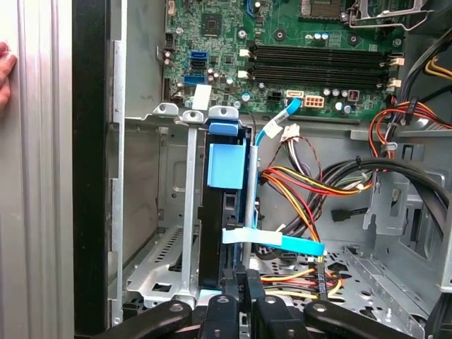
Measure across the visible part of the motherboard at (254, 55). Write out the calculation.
Actual span: about 23.4 cm
Edges: (164, 51), (402, 62)
Span in pixels = sqrt((402 - 164)^2 + (62 - 51)^2) = 238 px
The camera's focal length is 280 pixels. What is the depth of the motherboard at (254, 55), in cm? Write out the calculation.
Distance = focal length * actual span / span in pixels = 280 * 23.4 / 238 = 27.5 cm
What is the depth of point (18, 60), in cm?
32.0
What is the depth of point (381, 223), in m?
0.262
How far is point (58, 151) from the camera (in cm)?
33.6
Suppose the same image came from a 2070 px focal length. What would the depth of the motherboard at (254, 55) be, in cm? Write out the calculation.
Distance = focal length * actual span / span in pixels = 2070 * 23.4 / 238 = 203.5 cm
